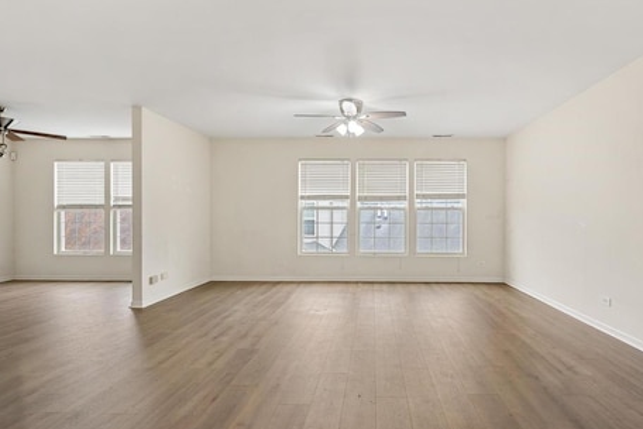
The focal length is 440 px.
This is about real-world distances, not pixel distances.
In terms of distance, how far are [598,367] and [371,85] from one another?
11.9 feet

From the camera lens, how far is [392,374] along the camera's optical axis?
3.28 m

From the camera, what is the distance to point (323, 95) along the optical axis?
5.44 m

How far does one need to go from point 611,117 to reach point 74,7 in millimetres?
4961

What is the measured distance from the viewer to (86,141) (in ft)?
30.8

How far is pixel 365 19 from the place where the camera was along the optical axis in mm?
3389

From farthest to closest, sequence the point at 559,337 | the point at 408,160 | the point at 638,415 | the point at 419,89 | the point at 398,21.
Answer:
the point at 408,160
the point at 419,89
the point at 559,337
the point at 398,21
the point at 638,415

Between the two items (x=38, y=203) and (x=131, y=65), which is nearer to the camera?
(x=131, y=65)

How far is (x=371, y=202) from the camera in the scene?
8457mm

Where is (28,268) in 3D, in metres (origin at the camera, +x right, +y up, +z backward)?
(-5.74, -1.10, -9.37)

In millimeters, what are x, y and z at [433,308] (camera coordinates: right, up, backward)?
(1536, -1279, -5753)

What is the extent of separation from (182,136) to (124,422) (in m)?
5.69

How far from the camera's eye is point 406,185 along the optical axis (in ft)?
27.4

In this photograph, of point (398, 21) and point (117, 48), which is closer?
point (398, 21)

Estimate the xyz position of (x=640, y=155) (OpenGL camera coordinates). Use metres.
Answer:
(3.00, 0.55, -3.80)

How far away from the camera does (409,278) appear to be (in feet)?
27.1

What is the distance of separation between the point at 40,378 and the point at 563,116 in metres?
6.21

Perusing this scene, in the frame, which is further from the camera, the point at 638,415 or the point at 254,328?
the point at 254,328

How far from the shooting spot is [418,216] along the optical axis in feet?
27.3

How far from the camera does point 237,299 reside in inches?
261

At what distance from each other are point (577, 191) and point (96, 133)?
8105mm

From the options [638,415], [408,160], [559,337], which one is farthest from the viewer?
[408,160]

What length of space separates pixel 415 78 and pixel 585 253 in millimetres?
2852
